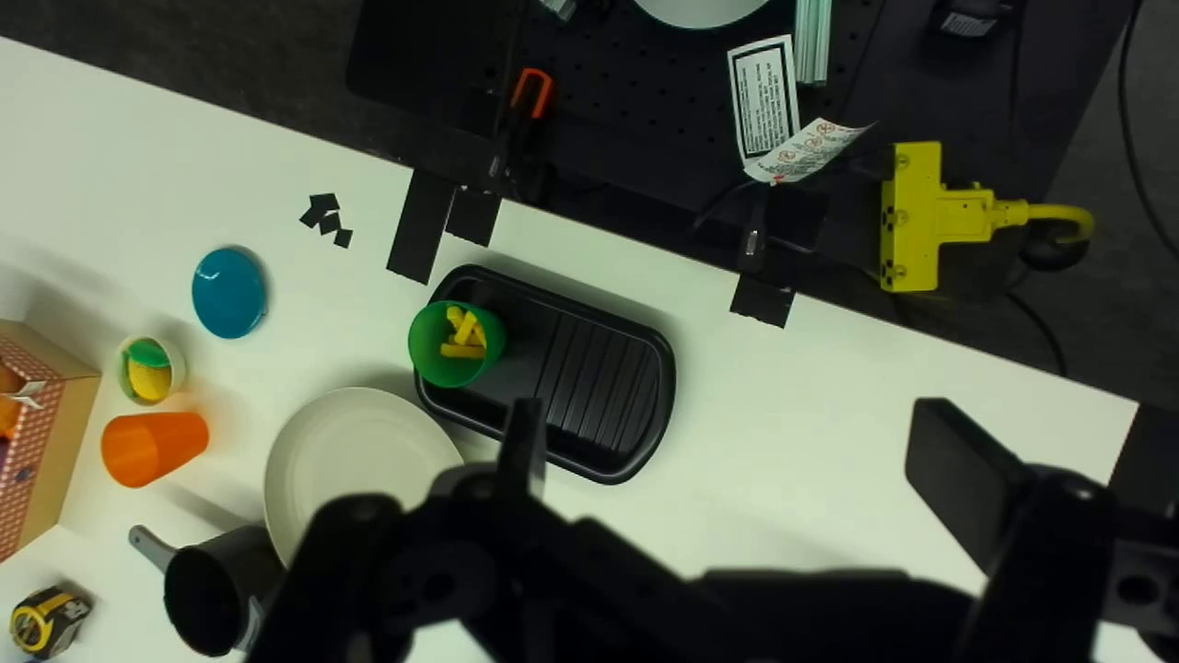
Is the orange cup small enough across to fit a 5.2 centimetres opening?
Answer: no
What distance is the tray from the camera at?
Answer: 63.7 centimetres
